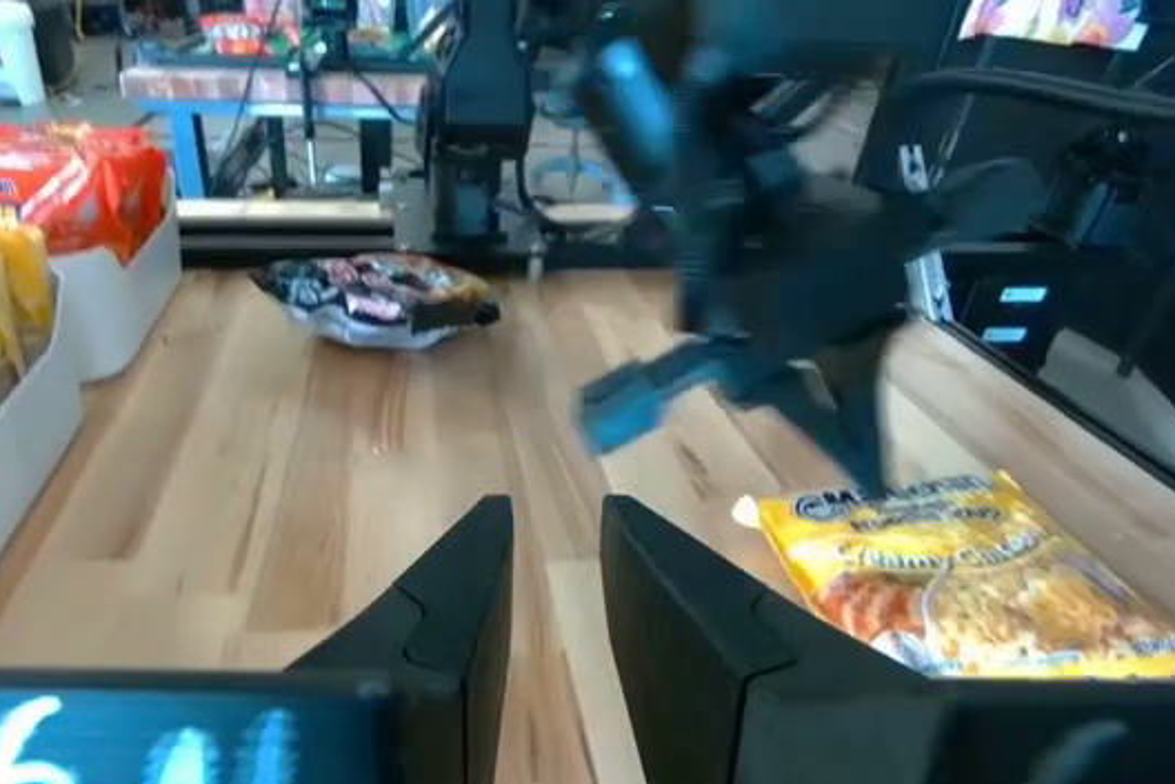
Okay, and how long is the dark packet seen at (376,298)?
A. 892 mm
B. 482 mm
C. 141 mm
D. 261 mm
C
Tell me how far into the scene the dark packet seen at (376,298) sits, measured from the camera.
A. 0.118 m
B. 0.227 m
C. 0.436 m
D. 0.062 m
C
